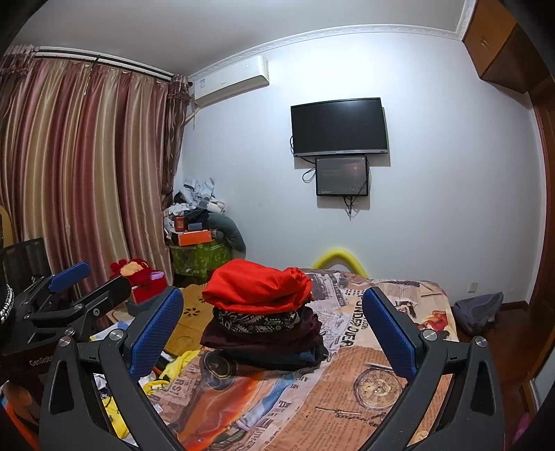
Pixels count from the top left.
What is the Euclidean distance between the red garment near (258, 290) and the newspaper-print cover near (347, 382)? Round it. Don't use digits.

thirty-two centimetres

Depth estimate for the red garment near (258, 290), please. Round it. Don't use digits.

forty-one centimetres

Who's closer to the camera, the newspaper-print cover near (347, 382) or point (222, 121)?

the newspaper-print cover near (347, 382)

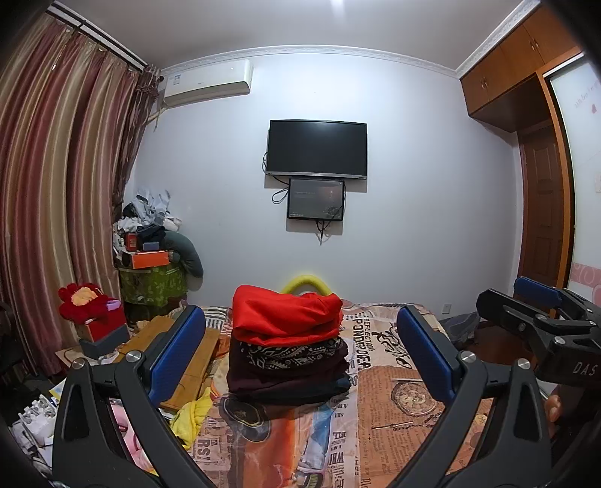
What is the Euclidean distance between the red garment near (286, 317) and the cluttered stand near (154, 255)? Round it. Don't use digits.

one hundred twenty centimetres

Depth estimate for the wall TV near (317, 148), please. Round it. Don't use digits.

one hundred forty-nine centimetres

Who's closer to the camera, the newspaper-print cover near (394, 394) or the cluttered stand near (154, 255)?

the newspaper-print cover

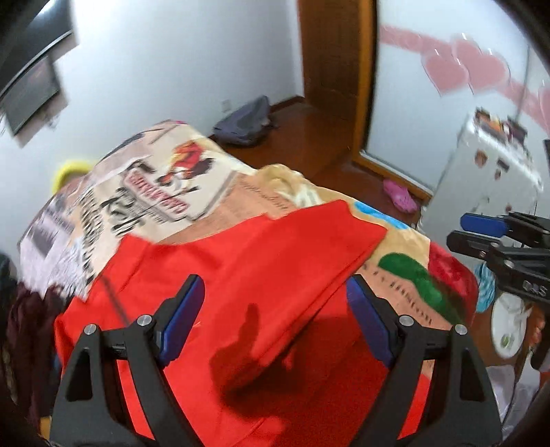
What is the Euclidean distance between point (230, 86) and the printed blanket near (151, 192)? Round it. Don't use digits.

one hundred thirty centimetres

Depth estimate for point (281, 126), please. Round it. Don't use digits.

one hundred sixty-one centimetres

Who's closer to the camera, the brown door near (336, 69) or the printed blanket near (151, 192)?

the printed blanket

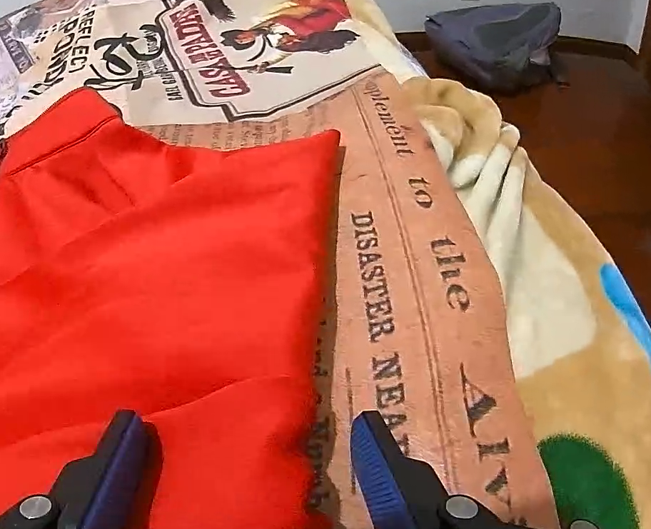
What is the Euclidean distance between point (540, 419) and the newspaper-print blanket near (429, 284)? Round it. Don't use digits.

seven centimetres

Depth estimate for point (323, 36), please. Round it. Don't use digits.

forty-six centimetres

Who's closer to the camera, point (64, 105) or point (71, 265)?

point (71, 265)

